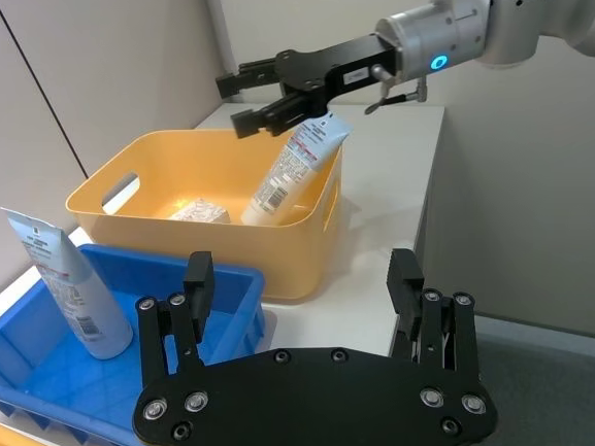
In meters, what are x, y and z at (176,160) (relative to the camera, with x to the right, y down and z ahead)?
(-0.167, -0.087, 0.556)

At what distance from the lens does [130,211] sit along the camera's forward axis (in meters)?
0.534

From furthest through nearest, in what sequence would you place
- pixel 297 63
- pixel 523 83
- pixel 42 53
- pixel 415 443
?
1. pixel 523 83
2. pixel 42 53
3. pixel 297 63
4. pixel 415 443

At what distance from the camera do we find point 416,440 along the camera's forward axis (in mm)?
101

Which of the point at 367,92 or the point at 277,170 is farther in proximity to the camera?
the point at 367,92

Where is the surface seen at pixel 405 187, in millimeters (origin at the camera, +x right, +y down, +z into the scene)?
(162, -53, 611)

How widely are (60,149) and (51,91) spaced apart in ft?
0.253

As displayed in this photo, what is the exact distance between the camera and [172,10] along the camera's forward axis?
2.418 feet

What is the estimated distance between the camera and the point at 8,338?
390 mm

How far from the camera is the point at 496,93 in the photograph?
0.787m

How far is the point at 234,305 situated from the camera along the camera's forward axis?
1.428ft

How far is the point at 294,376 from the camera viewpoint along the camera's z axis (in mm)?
118

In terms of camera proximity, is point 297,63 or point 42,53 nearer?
point 297,63

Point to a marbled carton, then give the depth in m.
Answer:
[201, 211], 0.516 m

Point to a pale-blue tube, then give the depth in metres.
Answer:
(297,169), 0.427 metres

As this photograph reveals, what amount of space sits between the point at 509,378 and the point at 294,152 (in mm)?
1041

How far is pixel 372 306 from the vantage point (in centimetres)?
44.3

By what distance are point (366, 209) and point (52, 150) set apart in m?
0.436

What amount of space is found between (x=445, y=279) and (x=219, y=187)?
806 mm
